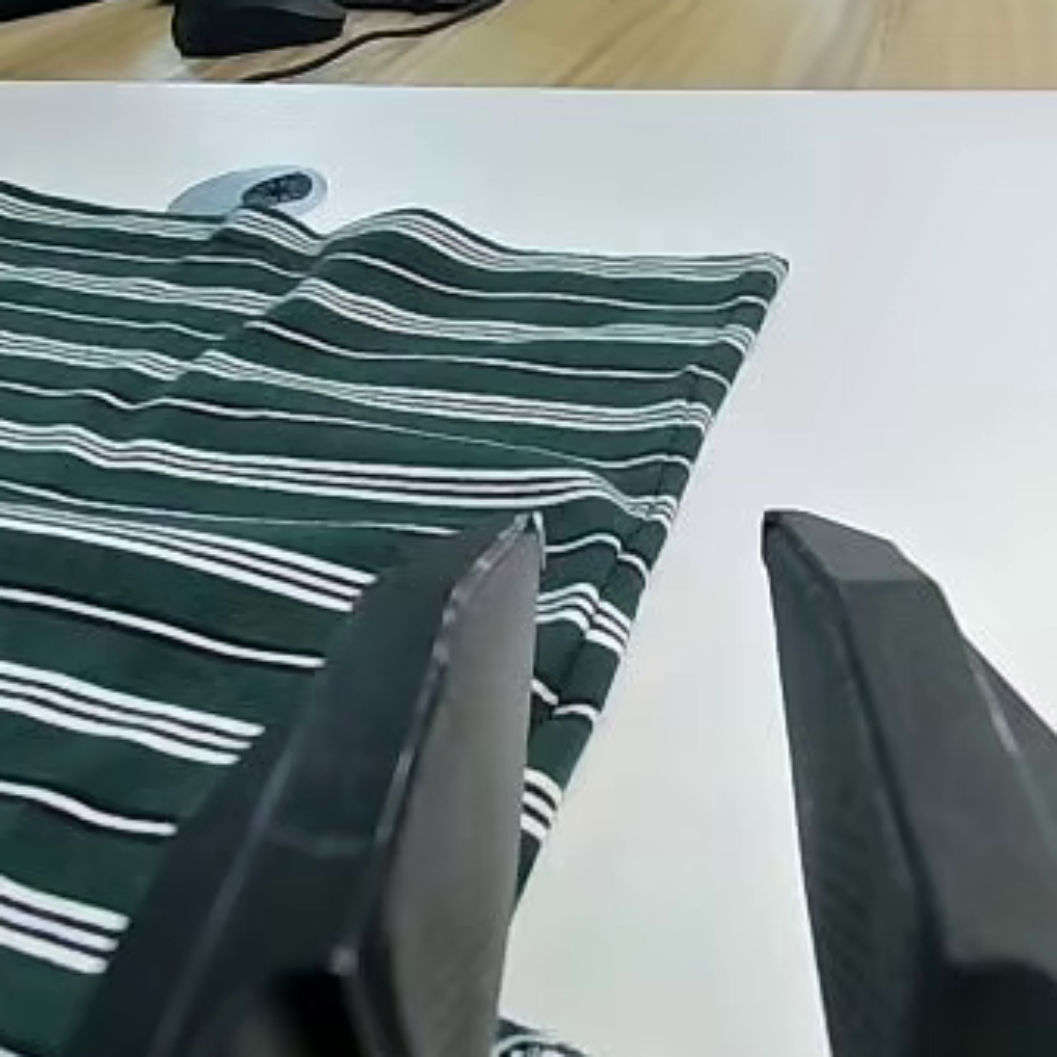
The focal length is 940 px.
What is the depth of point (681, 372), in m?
0.259
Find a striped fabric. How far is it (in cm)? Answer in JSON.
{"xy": [14, 531], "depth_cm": 22.2}
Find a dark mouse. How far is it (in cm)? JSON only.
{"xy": [235, 10], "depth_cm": 54.8}
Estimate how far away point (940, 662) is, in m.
0.068
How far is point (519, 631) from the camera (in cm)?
9.1
